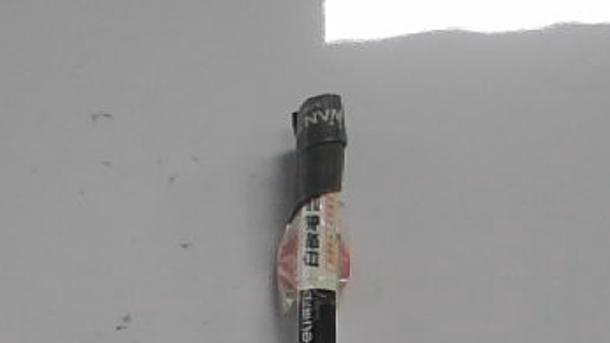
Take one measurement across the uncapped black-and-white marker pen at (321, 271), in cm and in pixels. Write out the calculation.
True size ≈ 2.8 cm
Edge pixels: (277, 268), (349, 274)
Size in the image = sqrt((349 - 277)^2 + (274 - 268)^2) = 72 px
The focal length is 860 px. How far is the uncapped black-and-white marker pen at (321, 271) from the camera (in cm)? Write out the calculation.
Distance from the camera = focal length * true size / size in the image = 860 * 2.8 / 72 = 33.4 cm
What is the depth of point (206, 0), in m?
0.39
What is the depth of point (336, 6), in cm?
38.4
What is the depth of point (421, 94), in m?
0.37
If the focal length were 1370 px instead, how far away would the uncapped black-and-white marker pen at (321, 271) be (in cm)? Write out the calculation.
Distance from the camera = focal length * true size / size in the image = 1370 * 2.8 / 72 = 53.3 cm
